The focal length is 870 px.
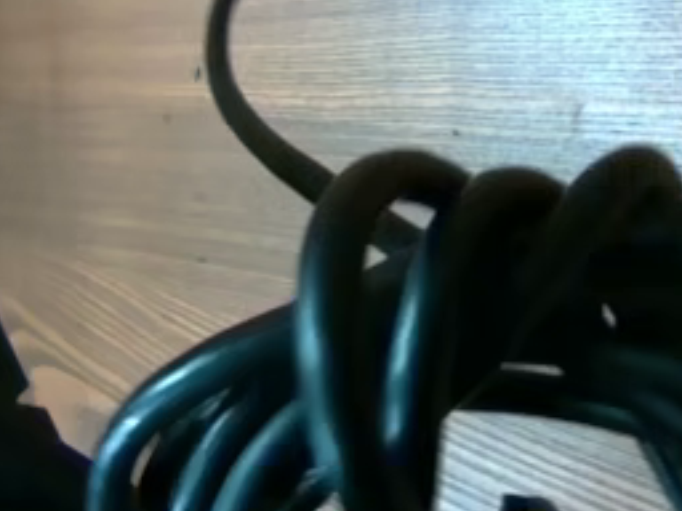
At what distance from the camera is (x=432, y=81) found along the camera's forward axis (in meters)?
0.372

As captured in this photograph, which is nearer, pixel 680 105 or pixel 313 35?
pixel 680 105

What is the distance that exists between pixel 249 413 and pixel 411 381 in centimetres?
2.6

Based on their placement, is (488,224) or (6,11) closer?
(488,224)

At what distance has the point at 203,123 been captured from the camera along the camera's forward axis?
0.512 metres

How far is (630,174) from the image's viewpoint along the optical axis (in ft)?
0.314

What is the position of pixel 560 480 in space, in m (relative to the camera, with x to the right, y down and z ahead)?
(0.088, 0.089, 0.341)

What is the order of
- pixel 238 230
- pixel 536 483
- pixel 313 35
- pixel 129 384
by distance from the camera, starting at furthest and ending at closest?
pixel 129 384 → pixel 238 230 → pixel 313 35 → pixel 536 483

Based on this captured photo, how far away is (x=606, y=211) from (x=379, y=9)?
0.317m

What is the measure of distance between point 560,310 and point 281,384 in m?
0.033

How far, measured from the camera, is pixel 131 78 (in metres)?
0.571

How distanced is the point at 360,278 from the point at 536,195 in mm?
23

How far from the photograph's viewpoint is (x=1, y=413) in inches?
5.22

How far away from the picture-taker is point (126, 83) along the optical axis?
578mm

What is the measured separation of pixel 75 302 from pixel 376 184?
0.612 m

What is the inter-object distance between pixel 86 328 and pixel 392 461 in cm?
60.1

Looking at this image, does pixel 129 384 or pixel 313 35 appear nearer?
pixel 313 35

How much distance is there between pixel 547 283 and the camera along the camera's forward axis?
9.3 centimetres

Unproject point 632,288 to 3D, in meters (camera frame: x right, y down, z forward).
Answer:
(0.034, 0.004, 0.098)

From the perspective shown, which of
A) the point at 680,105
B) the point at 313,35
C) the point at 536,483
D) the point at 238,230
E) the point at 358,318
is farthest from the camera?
the point at 238,230

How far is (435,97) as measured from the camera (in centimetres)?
37.1

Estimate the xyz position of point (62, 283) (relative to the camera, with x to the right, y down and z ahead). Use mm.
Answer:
(-211, 21, 682)

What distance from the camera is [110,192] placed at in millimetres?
608
